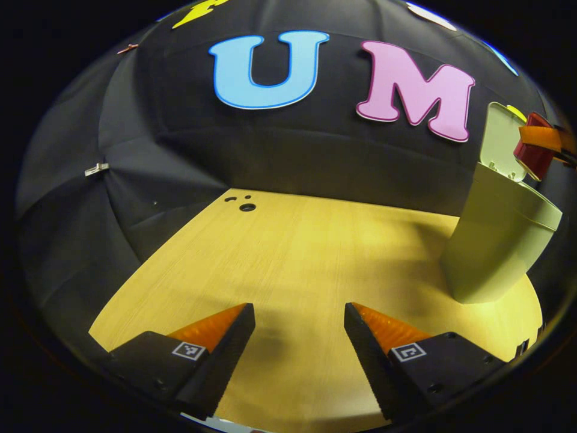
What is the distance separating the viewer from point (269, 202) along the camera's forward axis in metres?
0.684

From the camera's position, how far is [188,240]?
47.9 centimetres

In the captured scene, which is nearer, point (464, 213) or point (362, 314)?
point (362, 314)

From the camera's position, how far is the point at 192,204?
0.742 metres

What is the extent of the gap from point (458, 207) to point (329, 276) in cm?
61.1

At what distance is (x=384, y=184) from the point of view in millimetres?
576

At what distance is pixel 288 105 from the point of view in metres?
0.457

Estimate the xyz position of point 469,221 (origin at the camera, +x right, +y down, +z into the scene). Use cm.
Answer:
(37.6, 0.9, 27.6)

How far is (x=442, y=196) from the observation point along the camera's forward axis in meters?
0.526

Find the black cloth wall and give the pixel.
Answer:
[302, 150]

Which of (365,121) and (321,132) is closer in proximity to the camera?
(365,121)

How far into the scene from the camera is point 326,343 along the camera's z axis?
23.3 cm

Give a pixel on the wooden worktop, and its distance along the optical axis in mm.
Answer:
(302,252), 443 mm

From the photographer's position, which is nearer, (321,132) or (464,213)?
(464,213)

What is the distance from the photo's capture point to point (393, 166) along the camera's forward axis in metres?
0.517

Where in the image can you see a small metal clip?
(96,170)

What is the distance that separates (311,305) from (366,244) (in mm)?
245

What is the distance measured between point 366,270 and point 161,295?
0.438 m

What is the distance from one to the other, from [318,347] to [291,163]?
56.0 centimetres

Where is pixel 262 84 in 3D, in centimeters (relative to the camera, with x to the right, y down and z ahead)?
(-8.1, -41.2, 41.7)
